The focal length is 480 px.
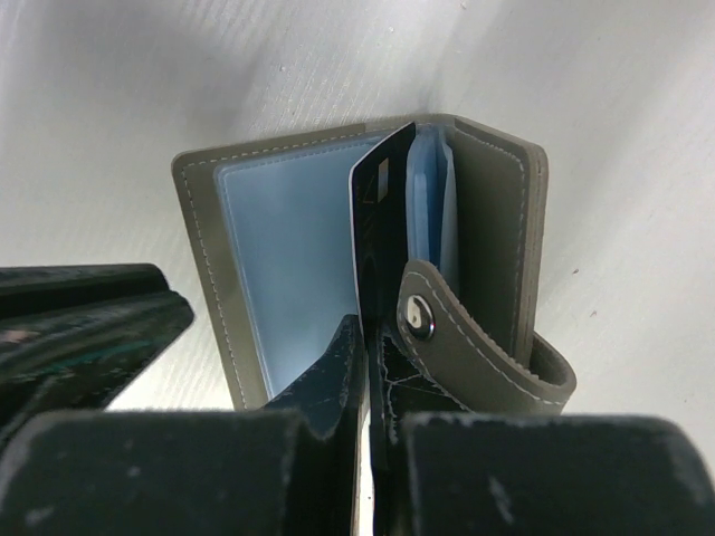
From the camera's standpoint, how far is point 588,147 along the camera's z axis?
0.523 ft

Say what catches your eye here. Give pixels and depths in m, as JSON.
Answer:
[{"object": "dark credit card", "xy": [382, 212], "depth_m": 0.137}, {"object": "card holder", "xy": [235, 257], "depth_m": 0.172}, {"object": "snap strap", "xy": [458, 335], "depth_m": 0.095}]

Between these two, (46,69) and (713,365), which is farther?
(713,365)

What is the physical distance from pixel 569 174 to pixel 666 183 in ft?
0.12

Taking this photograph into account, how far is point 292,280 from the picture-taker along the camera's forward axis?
17.9 centimetres

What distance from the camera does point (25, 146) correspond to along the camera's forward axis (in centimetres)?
15.2

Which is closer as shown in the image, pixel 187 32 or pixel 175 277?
pixel 187 32

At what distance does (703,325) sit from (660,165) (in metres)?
0.07

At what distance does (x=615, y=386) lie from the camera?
19.6 cm

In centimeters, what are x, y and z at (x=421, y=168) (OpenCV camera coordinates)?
(1.6, -2.5, 11.9)

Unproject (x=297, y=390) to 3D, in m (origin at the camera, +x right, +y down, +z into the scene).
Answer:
(-0.011, 0.022, 0.089)

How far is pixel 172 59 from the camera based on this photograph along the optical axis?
14.4 centimetres

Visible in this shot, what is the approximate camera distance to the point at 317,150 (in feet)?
0.51

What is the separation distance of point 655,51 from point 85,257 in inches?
7.79

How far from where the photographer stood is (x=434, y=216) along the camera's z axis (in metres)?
0.12

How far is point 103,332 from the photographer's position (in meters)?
0.10

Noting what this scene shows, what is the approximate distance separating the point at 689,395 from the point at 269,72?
210mm

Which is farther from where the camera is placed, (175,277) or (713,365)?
(713,365)
